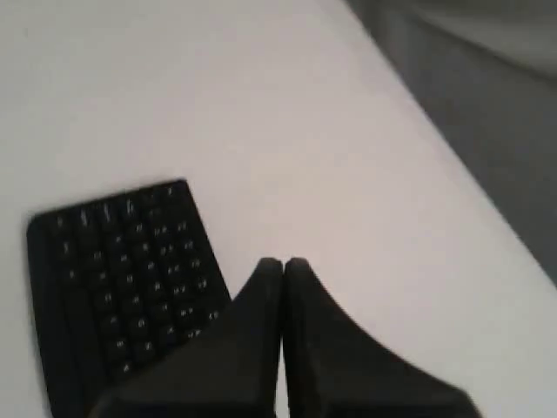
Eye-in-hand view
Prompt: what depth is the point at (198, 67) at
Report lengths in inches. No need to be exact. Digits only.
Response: 19

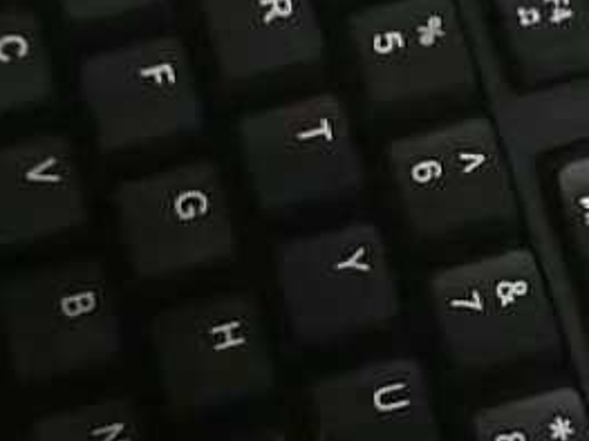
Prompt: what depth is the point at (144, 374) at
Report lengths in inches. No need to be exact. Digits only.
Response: 6

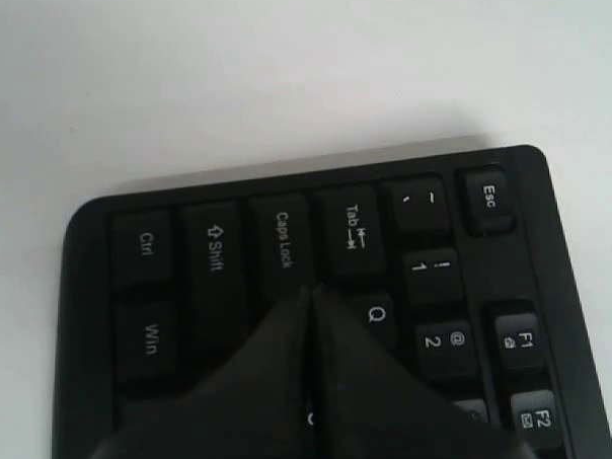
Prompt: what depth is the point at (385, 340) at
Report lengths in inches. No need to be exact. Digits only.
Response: 5

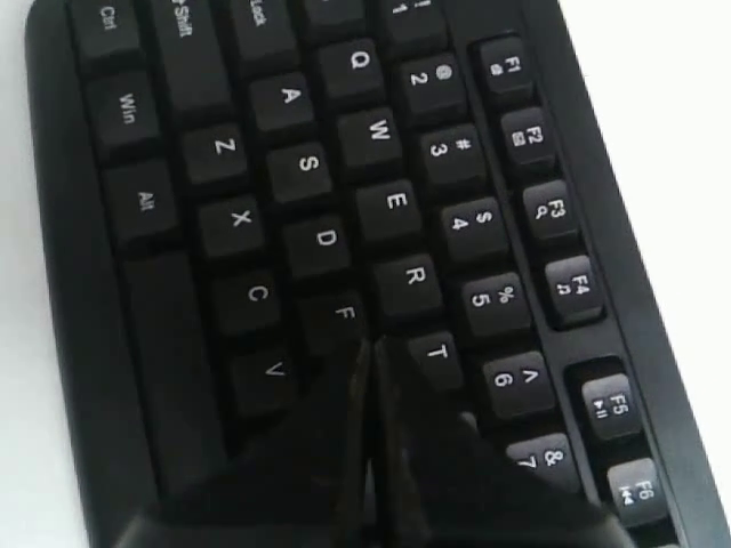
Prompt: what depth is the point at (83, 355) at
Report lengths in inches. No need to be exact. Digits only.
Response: 5

